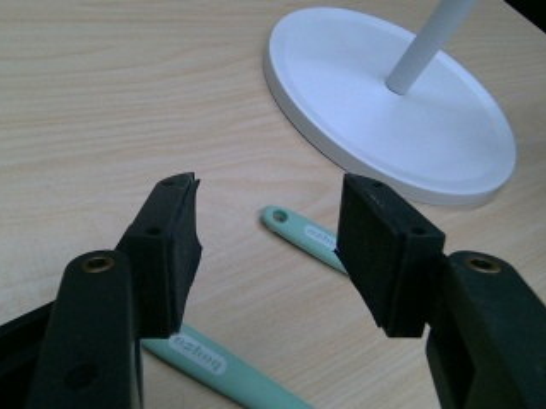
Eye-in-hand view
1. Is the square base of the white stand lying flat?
The base is round, not square.
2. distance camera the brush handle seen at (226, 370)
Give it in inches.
5.5
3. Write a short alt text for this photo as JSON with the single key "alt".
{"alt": "A black gripper over a wood-grain table with two teal handles and a white stand with a round base"}
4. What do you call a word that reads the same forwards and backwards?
A word that reads the same in both directions is called a palindrome.
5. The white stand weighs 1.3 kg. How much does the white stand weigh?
The white stand weighs 1.3 kg.
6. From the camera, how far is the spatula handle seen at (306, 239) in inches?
7.4
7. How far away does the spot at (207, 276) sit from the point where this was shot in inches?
6.5
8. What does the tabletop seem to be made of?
It seems to be made of wood or a wood-look laminate.
